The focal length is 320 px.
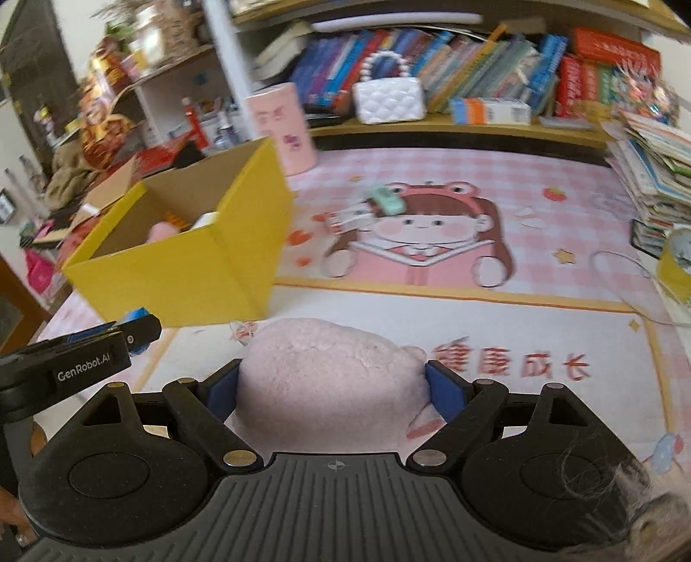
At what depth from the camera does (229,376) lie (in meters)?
0.112

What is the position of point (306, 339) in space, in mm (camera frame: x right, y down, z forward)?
(-11, 21, 128)

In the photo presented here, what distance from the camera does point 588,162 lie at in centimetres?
42.1

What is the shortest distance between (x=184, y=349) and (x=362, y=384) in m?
0.265

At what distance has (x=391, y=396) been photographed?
113 mm

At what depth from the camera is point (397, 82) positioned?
493 mm

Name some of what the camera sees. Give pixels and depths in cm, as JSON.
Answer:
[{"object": "plush", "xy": [333, 381], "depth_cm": 11.5}, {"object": "box", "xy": [182, 277], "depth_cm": 27.7}]

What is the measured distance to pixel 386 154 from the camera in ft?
1.773

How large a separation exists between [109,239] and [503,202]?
533 millimetres

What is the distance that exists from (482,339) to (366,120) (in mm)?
472

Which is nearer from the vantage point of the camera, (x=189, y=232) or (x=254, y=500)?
(x=254, y=500)

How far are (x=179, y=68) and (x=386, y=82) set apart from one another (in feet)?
2.456

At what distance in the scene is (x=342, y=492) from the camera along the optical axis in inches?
1.89

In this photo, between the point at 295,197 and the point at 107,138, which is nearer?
the point at 295,197

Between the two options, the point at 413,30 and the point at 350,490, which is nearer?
the point at 350,490

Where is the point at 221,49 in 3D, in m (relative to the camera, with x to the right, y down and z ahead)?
(-0.230, -0.482, 0.499)

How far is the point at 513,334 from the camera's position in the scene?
0.796 ft

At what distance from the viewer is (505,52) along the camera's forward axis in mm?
410
